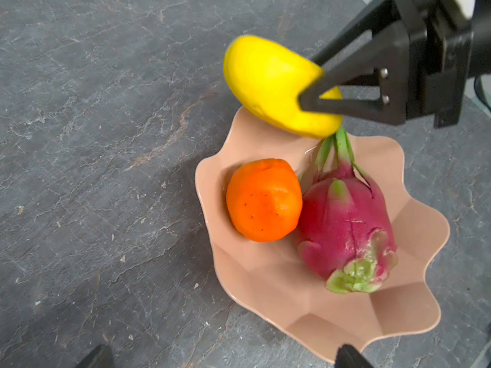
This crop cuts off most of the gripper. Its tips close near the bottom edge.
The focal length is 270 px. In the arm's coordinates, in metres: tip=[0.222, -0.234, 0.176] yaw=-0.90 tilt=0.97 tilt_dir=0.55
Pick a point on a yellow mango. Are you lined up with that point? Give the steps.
Yellow mango: pixel (270, 82)
Going straight down, the gripper lands at: (183, 365)
Error right in the image ≈ 0.049 m
Error up in the image ≈ 0.189 m
Image right, in the arm's axes = (cos(yaw), sin(yaw)) = (cos(-0.90), sin(-0.90)) = (0.622, -0.783)
Image up, in the arm's axes = (-sin(yaw), cos(yaw)) = (0.783, 0.622)
Move = error right × image right + error up × image up = 0.049 × (0.622, -0.783) + 0.189 × (0.783, 0.622) = (0.178, 0.079) m
Target = tip + move = (0.222, -0.234) + (0.178, 0.079) = (0.400, -0.155) m
Distance to move = √(0.178² + 0.079²) = 0.195 m
Lined up (within 0.02 m)? 0.195 ≥ 0.02, so no
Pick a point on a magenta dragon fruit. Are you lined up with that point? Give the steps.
Magenta dragon fruit: pixel (345, 224)
Going straight down, the gripper lands at: (183, 365)
Error right in the image ≈ 0.123 m
Error up in the image ≈ 0.097 m
Image right, in the arm's axes = (cos(yaw), sin(yaw)) = (cos(-0.90), sin(-0.90)) = (0.622, -0.783)
Image up, in the arm's axes = (-sin(yaw), cos(yaw)) = (0.783, 0.622)
Move = error right × image right + error up × image up = 0.123 × (0.622, -0.783) + 0.097 × (0.783, 0.622) = (0.152, -0.036) m
Target = tip + move = (0.222, -0.234) + (0.152, -0.036) = (0.374, -0.270) m
Distance to move = √(0.152² + (-0.036)²) = 0.156 m
Lined up (within 0.02 m)? 0.156 ≥ 0.02, so no
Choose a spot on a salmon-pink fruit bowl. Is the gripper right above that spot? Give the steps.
Salmon-pink fruit bowl: pixel (312, 309)
Going straight down, the gripper lands at: (183, 365)
Error right in the image ≈ 0.117 m
Error up in the image ≈ 0.043 m
Image right, in the arm's axes = (cos(yaw), sin(yaw)) = (cos(-0.90), sin(-0.90)) = (0.622, -0.783)
Image up, in the arm's axes = (-sin(yaw), cos(yaw)) = (0.783, 0.622)
Move = error right × image right + error up × image up = 0.117 × (0.622, -0.783) + 0.043 × (0.783, 0.622) = (0.106, -0.065) m
Target = tip + move = (0.222, -0.234) + (0.106, -0.065) = (0.328, -0.299) m
Distance to move = √(0.106² + (-0.065)²) = 0.124 m
Lined up (within 0.02 m)? 0.124 ≥ 0.02, so no
